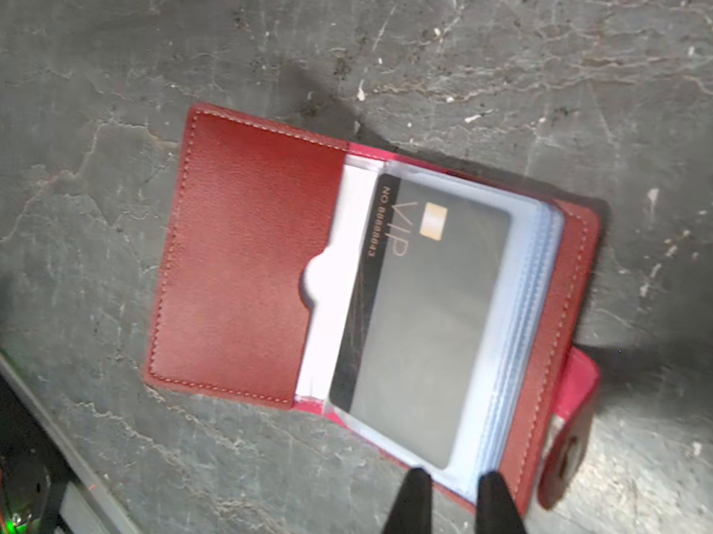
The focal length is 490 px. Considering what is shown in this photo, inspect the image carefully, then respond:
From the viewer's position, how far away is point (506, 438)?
0.15 meters

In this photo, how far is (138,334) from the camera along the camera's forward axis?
11.92 inches

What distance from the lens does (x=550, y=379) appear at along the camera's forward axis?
0.14 m

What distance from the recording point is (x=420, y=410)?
17.4cm

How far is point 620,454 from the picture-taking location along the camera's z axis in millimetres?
143

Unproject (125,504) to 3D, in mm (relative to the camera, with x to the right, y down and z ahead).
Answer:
(-120, 119, 313)

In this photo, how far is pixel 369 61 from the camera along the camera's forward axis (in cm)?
19.7

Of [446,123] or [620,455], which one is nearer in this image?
[620,455]

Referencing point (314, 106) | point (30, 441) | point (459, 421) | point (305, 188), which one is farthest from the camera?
point (30, 441)

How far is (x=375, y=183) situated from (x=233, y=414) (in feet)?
0.43

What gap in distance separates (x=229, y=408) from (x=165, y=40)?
0.19 meters

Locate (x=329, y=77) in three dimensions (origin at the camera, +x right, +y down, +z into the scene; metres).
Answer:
(-0.011, -0.077, 0.210)

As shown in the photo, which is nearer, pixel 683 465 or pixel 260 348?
pixel 683 465

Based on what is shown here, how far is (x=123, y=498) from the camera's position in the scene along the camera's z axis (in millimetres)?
314

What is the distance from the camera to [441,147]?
178 mm

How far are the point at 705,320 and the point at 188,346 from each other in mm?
182

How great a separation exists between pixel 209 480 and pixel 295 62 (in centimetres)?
19.2
